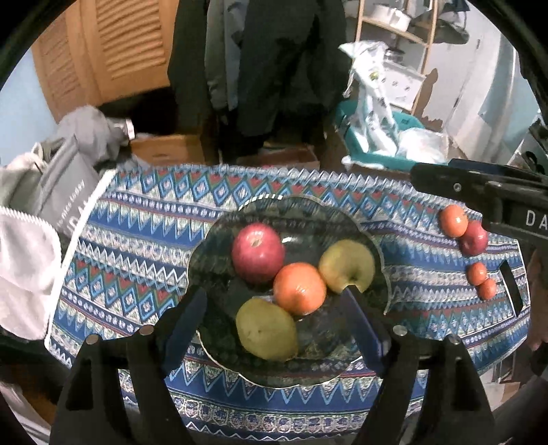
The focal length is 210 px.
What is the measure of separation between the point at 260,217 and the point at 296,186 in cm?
9.6

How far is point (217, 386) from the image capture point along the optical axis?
0.629 ft

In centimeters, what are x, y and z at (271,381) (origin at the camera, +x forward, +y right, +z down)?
(18.3, -0.1, 16.1)

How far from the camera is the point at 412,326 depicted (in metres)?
0.218

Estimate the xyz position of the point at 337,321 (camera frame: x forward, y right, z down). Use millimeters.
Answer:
(246, 84, 118)

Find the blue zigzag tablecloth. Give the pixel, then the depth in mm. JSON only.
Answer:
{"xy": [137, 246], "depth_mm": 289}

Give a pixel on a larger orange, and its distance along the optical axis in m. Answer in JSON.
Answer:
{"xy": [453, 221], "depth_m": 0.291}

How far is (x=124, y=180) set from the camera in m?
0.327

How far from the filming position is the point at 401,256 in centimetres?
27.3

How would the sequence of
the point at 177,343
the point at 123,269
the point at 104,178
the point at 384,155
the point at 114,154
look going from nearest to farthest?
1. the point at 177,343
2. the point at 123,269
3. the point at 104,178
4. the point at 384,155
5. the point at 114,154

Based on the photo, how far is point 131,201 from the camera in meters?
0.308

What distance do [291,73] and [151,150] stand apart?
59.6 cm

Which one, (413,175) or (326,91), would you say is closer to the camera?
(413,175)

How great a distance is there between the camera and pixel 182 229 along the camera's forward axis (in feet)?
1.017

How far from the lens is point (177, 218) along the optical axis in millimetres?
316

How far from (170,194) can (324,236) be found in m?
0.260

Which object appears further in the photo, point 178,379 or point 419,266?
point 419,266

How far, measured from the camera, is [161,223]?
311 mm

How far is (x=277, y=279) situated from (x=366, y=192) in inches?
9.04
